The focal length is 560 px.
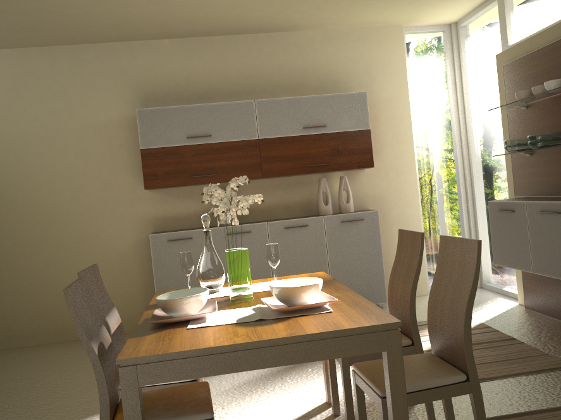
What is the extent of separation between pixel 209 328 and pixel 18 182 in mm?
4224

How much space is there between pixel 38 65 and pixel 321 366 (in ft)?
13.3

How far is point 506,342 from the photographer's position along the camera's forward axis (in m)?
4.22

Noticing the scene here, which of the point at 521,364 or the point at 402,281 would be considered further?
the point at 521,364

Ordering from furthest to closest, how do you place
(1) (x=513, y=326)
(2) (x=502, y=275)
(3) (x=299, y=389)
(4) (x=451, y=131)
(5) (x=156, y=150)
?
(4) (x=451, y=131)
(2) (x=502, y=275)
(5) (x=156, y=150)
(1) (x=513, y=326)
(3) (x=299, y=389)

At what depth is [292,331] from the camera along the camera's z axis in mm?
2033

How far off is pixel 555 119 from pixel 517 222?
0.87 m

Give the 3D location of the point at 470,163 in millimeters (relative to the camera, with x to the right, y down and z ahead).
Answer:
(2132, -517, 6247)

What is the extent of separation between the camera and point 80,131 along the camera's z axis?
18.7 feet

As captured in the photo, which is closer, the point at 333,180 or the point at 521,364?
the point at 521,364

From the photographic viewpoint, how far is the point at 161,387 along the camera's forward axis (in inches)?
105

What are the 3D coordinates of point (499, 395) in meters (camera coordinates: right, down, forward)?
(1.27, 1.07, 3.25)

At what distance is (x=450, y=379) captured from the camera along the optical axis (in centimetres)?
229

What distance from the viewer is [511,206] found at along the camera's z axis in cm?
457

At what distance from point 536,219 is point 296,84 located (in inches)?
112

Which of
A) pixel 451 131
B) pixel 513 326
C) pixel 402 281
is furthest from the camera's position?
pixel 451 131

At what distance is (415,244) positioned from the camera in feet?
9.69

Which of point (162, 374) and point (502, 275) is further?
point (502, 275)

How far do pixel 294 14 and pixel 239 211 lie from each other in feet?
10.7

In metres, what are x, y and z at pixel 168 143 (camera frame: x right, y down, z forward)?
(-1.09, -0.65, 5.48)

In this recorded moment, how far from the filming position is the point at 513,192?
17.2 ft

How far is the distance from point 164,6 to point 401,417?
4.02 metres

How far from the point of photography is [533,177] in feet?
15.8
